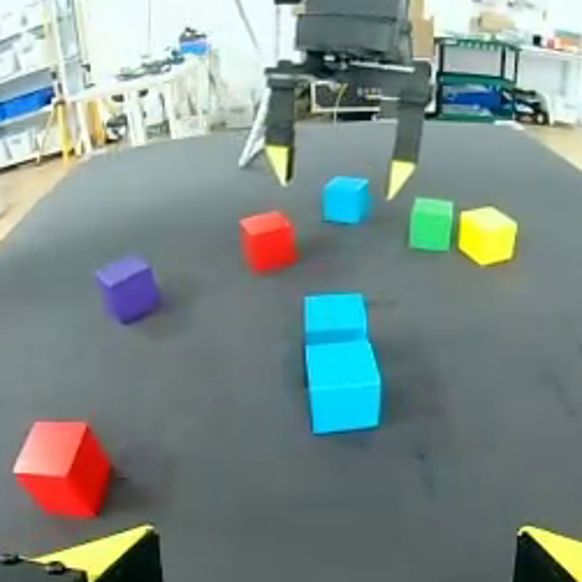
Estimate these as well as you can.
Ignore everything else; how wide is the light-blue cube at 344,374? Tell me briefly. The light-blue cube at 344,374 is roughly 30 mm across.
